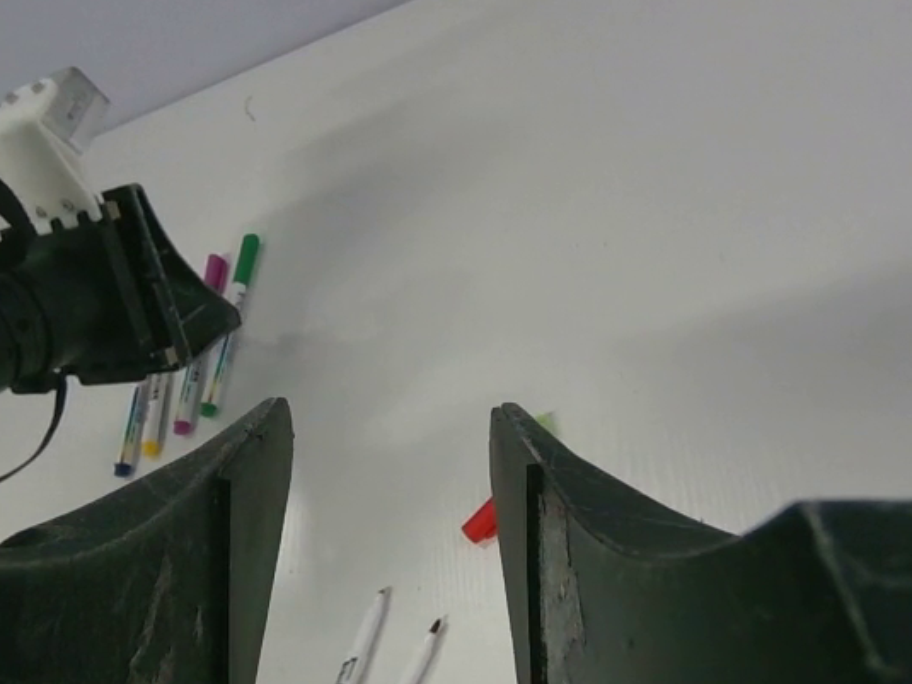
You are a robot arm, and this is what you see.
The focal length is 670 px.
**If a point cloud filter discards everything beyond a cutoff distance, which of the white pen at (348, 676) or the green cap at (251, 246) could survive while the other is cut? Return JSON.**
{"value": "the white pen"}

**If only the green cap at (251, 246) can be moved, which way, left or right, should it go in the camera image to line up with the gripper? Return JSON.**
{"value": "right"}

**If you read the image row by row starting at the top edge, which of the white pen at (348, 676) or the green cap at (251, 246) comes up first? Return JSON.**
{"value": "the green cap"}

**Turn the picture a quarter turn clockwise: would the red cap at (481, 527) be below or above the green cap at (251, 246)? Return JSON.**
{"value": "below"}

